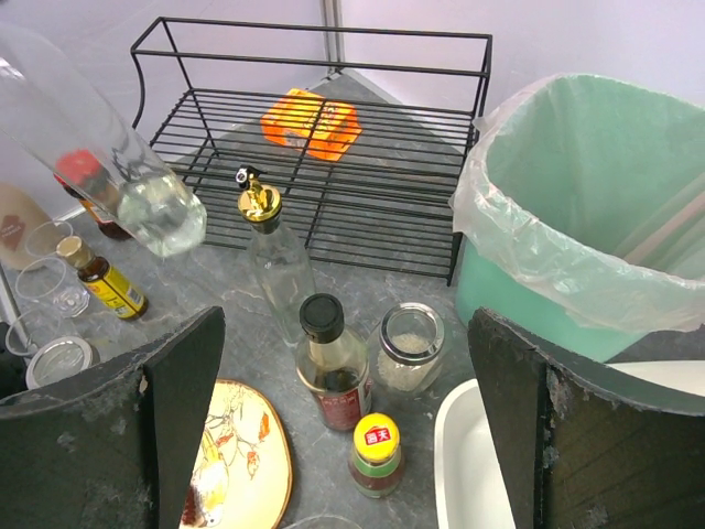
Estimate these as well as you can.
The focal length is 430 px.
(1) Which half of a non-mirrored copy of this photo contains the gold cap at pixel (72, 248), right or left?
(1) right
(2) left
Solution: 2
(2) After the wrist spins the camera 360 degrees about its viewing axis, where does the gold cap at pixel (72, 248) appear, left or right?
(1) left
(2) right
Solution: 1
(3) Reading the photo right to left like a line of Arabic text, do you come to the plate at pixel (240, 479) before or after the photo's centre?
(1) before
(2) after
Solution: 2
